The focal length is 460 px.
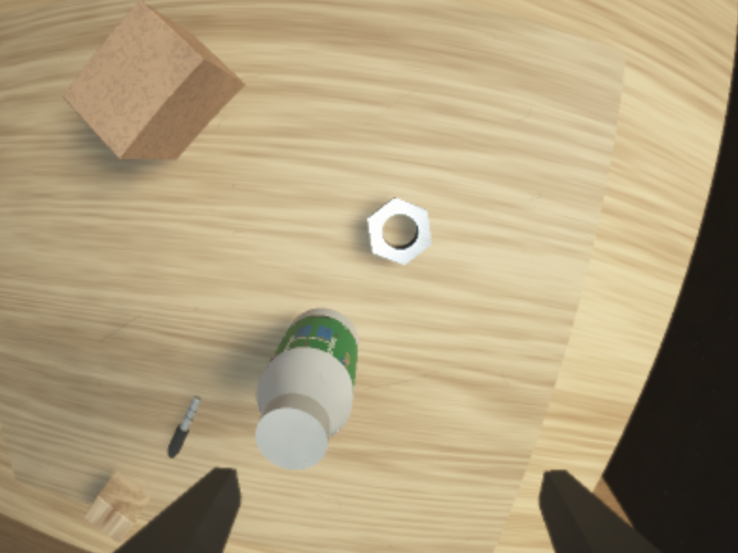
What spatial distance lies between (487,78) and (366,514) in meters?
0.309

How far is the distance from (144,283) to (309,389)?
0.157 m

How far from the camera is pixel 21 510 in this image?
1.092 feet

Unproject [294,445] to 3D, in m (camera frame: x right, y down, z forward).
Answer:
(-0.031, 0.068, 0.176)

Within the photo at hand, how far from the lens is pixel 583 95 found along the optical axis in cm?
24.6

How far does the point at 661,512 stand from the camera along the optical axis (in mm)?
508

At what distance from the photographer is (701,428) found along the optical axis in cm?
49.0

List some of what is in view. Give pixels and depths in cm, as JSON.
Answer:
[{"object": "plug", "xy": [182, 428], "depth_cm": 29.2}, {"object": "bottle", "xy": [307, 389], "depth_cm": 18.9}, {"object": "box", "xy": [150, 88], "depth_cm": 18.6}, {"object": "block", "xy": [118, 506], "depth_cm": 28.5}, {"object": "nut", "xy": [400, 250], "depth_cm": 25.3}]

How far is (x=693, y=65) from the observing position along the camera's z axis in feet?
0.774

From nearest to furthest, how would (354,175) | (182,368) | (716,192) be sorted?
(354,175), (182,368), (716,192)

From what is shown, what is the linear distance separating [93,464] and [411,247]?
0.309m

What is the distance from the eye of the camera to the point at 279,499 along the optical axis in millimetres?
312

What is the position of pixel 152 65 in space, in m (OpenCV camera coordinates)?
(-0.099, -0.100, 0.184)

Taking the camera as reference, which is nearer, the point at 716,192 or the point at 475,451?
the point at 475,451

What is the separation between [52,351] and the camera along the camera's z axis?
29.1 cm

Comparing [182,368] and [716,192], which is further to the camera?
[716,192]

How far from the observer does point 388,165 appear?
260 millimetres

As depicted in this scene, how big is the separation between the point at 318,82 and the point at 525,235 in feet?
0.493
